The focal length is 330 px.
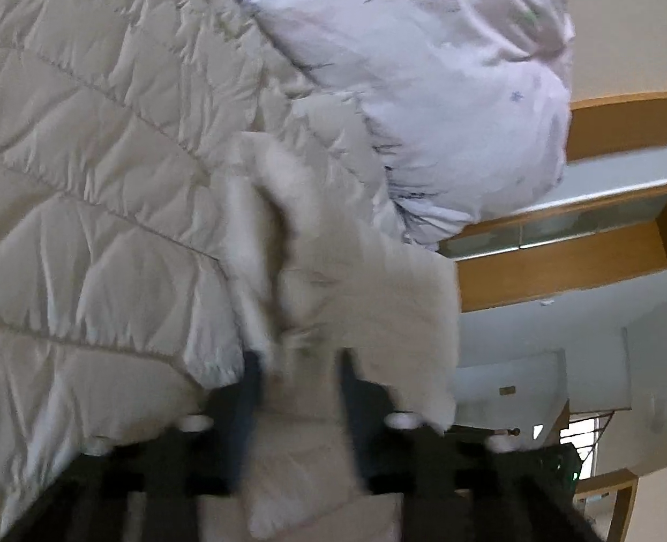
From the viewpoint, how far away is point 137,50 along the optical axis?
3.40 inches

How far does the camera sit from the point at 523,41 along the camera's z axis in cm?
22.5

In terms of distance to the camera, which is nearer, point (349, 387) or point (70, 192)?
point (70, 192)

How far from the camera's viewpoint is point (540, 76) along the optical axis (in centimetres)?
25.8

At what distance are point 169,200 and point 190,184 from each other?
0.01 metres

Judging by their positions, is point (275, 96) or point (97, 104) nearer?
point (97, 104)

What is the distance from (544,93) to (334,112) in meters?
0.25

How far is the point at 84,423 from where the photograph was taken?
56 mm

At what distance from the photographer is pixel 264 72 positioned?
0.544ft

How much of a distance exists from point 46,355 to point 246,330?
7.2 centimetres

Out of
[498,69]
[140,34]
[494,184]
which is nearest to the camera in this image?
[140,34]

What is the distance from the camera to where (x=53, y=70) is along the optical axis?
0.06 m

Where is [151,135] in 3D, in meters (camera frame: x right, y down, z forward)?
(-0.061, -0.047, 0.093)

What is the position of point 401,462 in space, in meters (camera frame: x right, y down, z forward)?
(0.017, 0.044, 0.066)

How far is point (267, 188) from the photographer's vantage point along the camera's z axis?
5.24 inches

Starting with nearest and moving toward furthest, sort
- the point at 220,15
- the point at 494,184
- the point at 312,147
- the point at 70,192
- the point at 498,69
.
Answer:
the point at 70,192, the point at 220,15, the point at 312,147, the point at 498,69, the point at 494,184

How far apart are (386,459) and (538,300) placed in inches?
67.27

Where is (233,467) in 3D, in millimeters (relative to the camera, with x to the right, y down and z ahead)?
(-22, 46, 64)

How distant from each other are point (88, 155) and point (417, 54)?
0.791 ft

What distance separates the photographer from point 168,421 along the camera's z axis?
79 mm

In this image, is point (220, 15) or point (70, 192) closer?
point (70, 192)

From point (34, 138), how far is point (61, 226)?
0.03 m

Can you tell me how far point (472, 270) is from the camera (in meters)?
1.57
